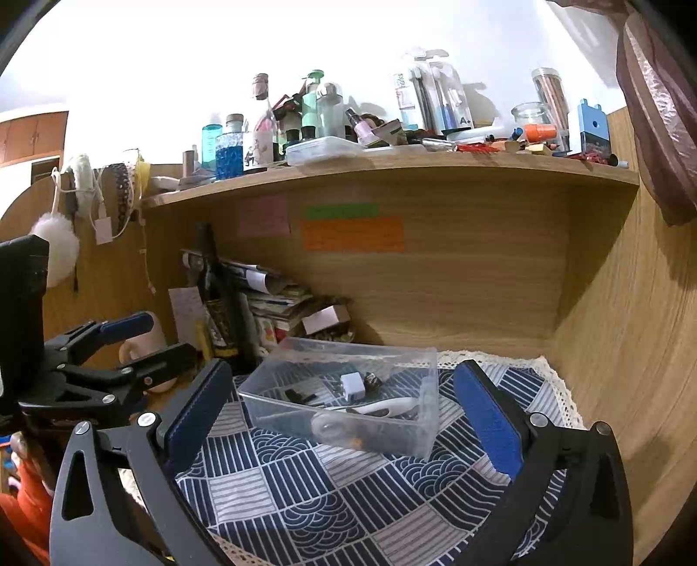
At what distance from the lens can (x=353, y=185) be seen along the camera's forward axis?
1.538ft

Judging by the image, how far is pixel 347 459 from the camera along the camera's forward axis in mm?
285

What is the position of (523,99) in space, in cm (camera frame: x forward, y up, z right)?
(31.2, 34.2, 33.0)

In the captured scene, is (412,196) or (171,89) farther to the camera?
(171,89)

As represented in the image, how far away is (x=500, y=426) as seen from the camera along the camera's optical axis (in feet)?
0.223

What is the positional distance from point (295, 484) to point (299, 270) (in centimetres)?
41.5

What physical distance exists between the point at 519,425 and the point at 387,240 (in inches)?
17.34

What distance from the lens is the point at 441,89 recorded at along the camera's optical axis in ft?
1.068

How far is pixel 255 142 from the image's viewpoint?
1.022 feet

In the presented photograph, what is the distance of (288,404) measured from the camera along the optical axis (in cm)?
29.7

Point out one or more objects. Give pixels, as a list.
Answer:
- wooden side wall (631,348)

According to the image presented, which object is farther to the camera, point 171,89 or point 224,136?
point 171,89

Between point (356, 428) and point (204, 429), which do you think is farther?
point (356, 428)

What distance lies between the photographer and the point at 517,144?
193 millimetres

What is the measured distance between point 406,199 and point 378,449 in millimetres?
395

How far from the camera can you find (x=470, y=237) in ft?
1.393

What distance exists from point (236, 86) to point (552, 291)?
0.837 m

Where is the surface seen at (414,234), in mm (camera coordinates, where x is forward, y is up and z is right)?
(460, 94, 129)
